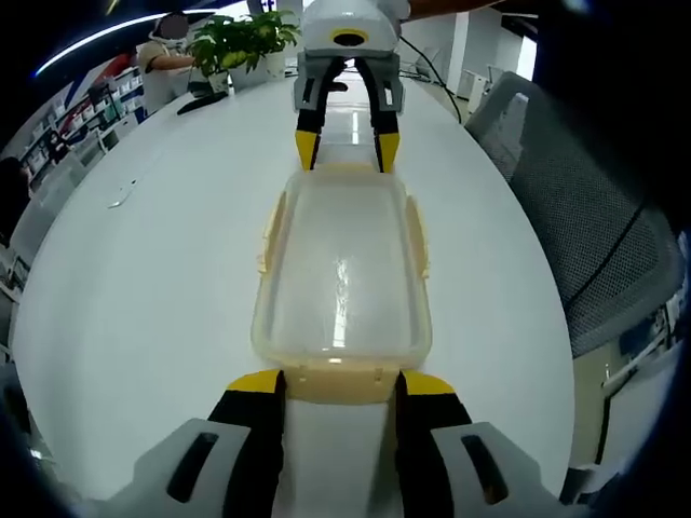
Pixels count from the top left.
From this photo, how wide is the container at (341, 310)? Use meters. Digits only.
0.112
Quick one: depth of the container at (341, 310)? Use meters. Digits only.
0.142
